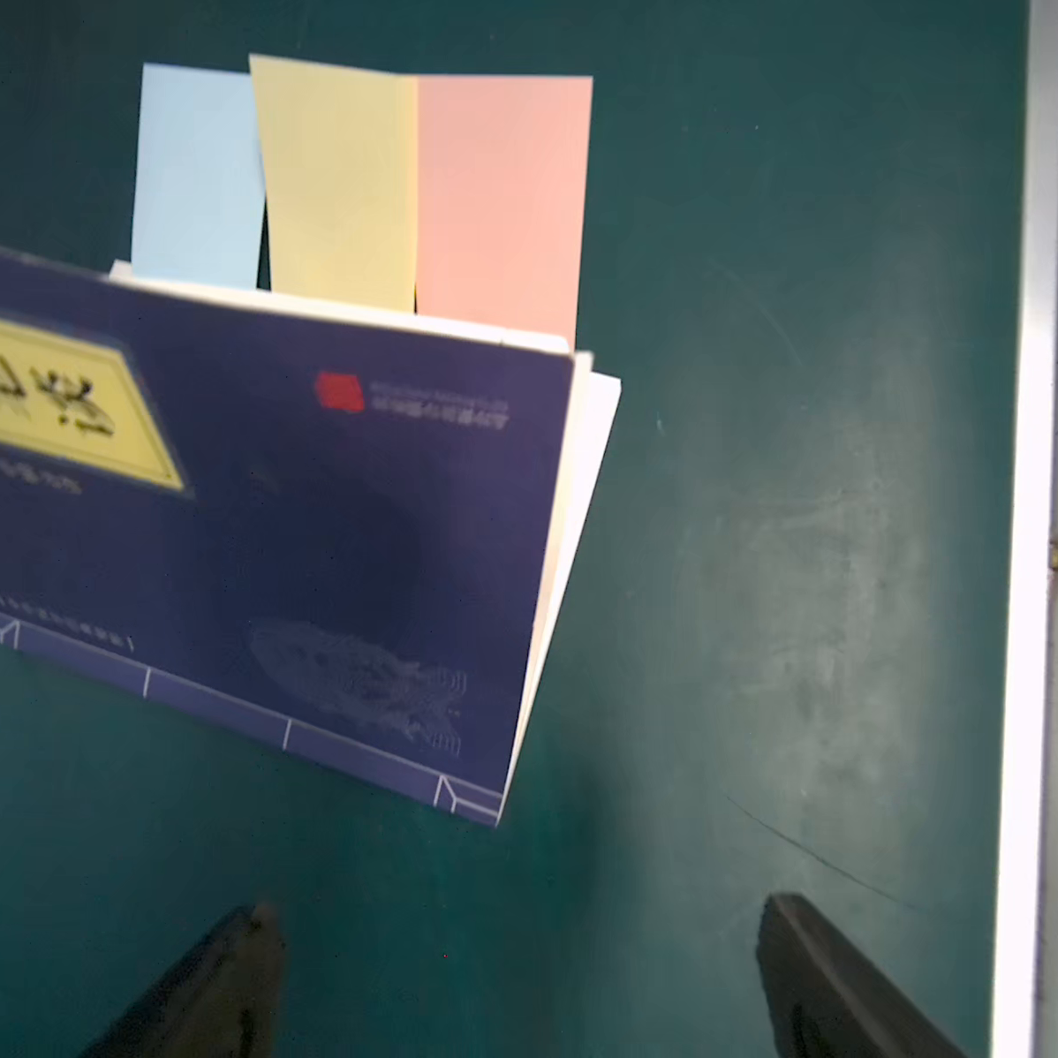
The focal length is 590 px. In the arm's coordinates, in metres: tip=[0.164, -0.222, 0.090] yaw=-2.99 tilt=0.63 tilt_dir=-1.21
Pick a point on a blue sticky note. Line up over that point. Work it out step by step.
Blue sticky note: pixel (200, 199)
Where the gripper would land: (567, 767)
Offset right in the image ≈ -0.126 m
Offset up in the image ≈ 0.179 m
Image right, in the arm's axes = (cos(yaw), sin(yaw)) = (cos(-2.99), sin(-2.99)) = (-0.989, -0.151)
Image up, in the arm's axes = (-sin(yaw), cos(yaw)) = (0.151, -0.989)
Move = offset right × image right + offset up × image up = -0.126 × (-0.989, -0.151) + 0.179 × (0.151, -0.989) = (0.152, -0.158) m
Target = tip + move = (0.164, -0.222) + (0.152, -0.158) = (0.316, -0.380) m
Length of the move = √(0.152² + (-0.158)²) = 0.219 m
Lined up before moving (within 0.02 m)? 0.219 ≥ 0.02, so no
